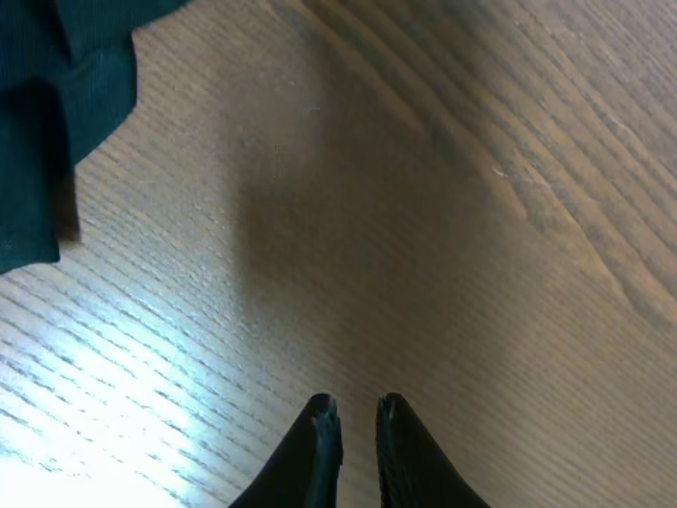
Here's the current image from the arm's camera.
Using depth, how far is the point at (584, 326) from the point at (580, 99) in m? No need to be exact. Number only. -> 0.11
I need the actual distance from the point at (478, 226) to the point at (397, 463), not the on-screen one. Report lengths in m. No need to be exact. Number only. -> 0.15
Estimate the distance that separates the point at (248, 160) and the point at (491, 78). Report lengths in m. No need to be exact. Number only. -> 0.11
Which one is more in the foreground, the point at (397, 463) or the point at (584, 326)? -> point at (397, 463)
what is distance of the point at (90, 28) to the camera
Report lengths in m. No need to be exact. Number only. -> 0.15
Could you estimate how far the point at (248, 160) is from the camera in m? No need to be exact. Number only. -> 0.18
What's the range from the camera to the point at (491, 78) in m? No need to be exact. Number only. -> 0.20
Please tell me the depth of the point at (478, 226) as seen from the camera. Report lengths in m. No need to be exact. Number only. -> 0.20
